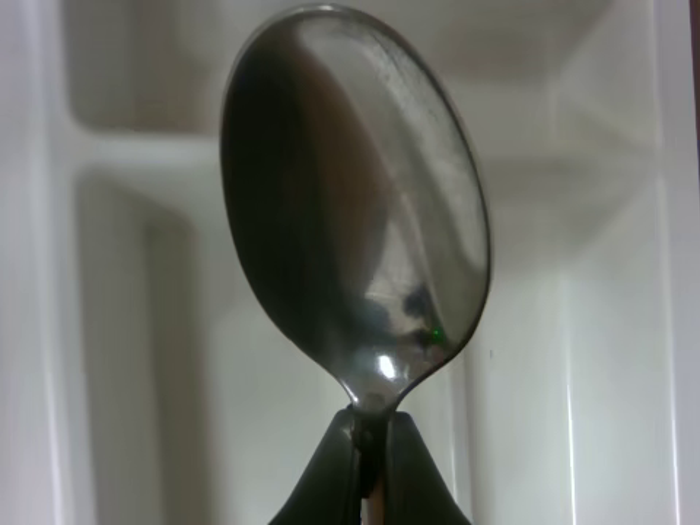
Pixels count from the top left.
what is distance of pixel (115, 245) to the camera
I'd say 5.9 inches.

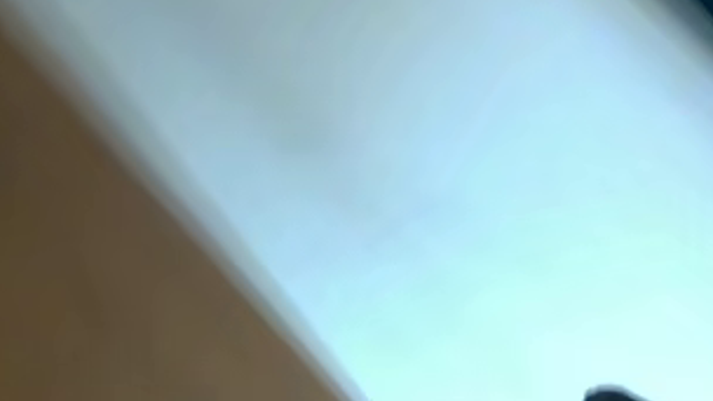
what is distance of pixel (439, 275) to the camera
I'd say 25.3 inches.

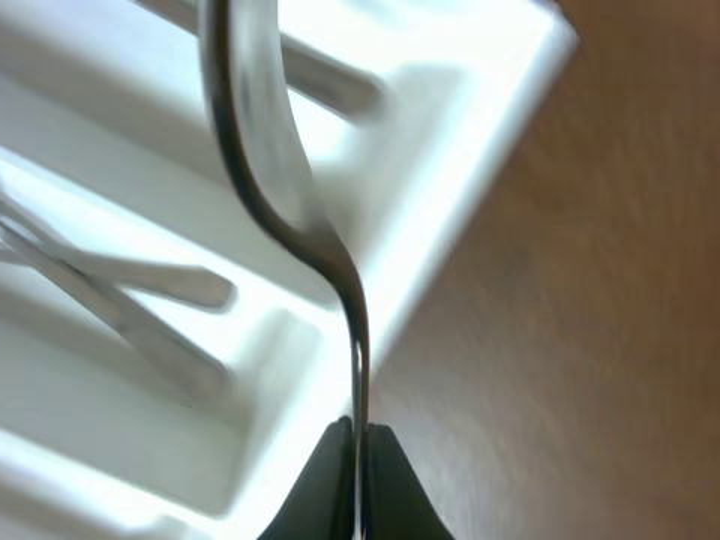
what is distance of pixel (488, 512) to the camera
I'd say 9.9 inches.

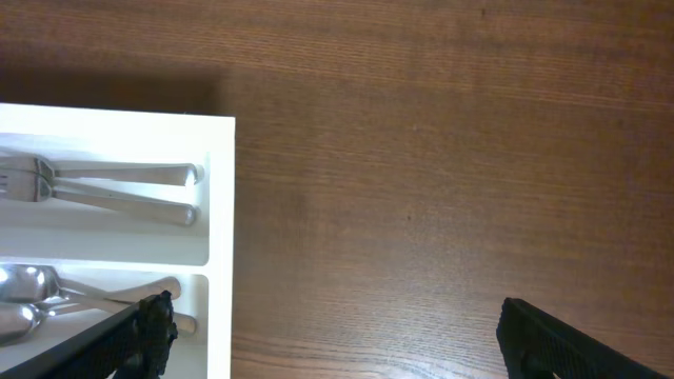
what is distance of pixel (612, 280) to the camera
I'd say 12.6 inches.

